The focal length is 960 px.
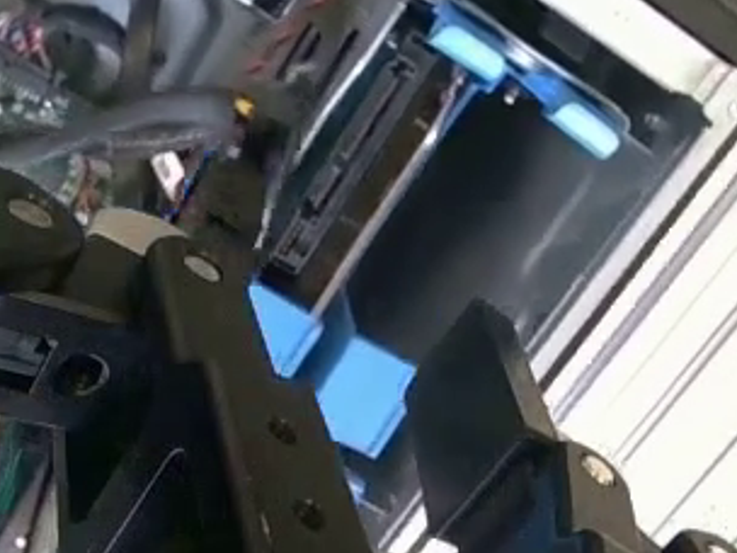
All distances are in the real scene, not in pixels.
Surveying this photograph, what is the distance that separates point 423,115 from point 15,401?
5.16 inches

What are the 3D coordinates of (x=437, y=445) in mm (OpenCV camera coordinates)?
(10, 26, 145)

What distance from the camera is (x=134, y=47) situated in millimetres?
243

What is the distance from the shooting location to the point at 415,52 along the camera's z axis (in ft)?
0.683

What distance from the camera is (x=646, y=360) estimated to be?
42.2cm

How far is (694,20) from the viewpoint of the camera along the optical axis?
195mm

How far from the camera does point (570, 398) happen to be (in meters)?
0.424

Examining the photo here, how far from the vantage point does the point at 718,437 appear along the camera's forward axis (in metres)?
0.442

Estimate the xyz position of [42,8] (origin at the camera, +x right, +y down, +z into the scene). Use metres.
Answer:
(-0.106, -0.087, 0.309)

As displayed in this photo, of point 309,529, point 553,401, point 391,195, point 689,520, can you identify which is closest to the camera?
point 309,529

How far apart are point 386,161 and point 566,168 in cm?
6.8

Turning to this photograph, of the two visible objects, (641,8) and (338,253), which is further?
(338,253)

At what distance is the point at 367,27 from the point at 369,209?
0.041 m

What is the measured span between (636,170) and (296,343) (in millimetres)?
89

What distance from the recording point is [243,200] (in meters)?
0.141

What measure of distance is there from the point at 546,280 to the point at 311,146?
0.070 metres

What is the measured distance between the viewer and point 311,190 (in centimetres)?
21.7

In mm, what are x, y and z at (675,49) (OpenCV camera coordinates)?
(61, -45, 197)

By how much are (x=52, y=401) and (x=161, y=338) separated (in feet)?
0.048

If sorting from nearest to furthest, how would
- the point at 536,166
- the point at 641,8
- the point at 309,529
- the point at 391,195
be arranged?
1. the point at 309,529
2. the point at 641,8
3. the point at 391,195
4. the point at 536,166

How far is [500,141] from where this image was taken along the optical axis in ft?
0.998

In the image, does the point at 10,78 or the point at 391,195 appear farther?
the point at 10,78

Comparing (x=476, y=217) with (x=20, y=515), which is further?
(x=20, y=515)
